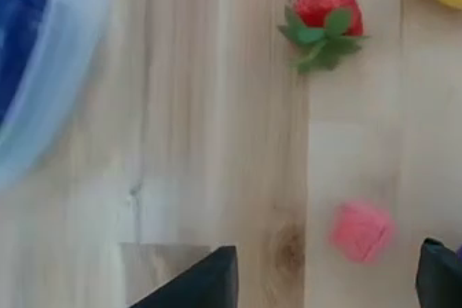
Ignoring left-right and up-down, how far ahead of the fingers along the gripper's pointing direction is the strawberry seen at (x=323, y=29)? roughly 9.9 cm
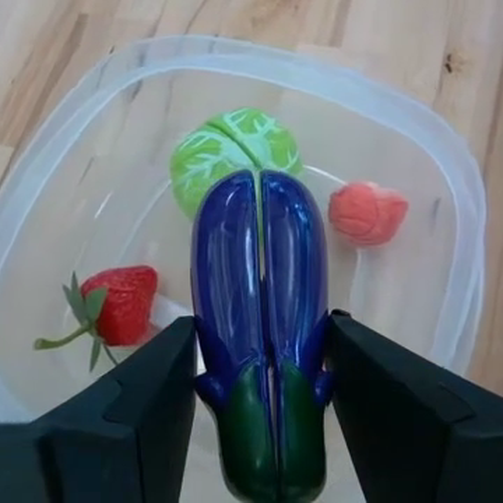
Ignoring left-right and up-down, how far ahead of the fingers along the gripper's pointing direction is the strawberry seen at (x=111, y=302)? roughly 5.7 cm
